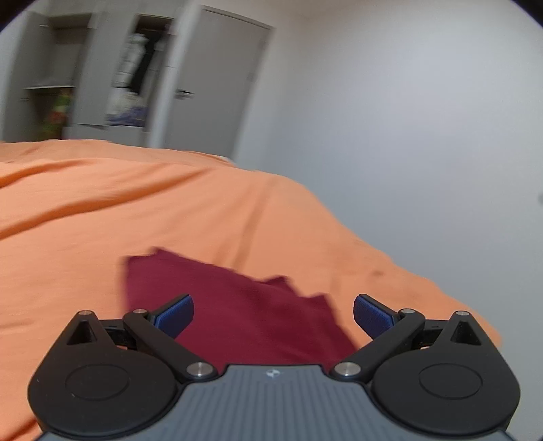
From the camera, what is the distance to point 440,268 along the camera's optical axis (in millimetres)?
1198

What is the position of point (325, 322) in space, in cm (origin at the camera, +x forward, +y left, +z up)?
(25.9, -5.8, -9.4)

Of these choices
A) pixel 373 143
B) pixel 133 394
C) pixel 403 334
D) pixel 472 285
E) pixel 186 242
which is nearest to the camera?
pixel 133 394

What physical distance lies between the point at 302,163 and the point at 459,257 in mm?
1622

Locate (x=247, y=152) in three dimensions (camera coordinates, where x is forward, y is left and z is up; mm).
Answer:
(2890, 283, 991)

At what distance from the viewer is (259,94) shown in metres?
2.556

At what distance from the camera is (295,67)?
2.357 m

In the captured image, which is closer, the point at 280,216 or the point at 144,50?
the point at 280,216

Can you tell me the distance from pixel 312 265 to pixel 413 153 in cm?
134.0

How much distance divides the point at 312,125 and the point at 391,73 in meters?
0.938

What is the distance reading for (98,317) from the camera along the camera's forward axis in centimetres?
19.3

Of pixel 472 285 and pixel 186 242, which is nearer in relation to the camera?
pixel 186 242

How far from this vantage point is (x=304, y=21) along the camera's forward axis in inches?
85.21

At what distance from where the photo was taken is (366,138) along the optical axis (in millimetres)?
1656

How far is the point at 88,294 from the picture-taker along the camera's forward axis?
21.0 centimetres

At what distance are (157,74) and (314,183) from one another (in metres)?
1.921

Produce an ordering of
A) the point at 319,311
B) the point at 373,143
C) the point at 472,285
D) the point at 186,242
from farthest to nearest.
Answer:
1. the point at 373,143
2. the point at 472,285
3. the point at 186,242
4. the point at 319,311

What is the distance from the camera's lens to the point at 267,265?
0.381 metres

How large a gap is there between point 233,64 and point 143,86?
98.2 cm

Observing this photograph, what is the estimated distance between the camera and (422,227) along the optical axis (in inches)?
51.46

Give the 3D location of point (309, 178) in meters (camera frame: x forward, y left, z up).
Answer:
(2.226, -0.341, 0.516)

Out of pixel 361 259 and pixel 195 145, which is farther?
pixel 195 145

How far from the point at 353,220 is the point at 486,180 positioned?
40.25 inches
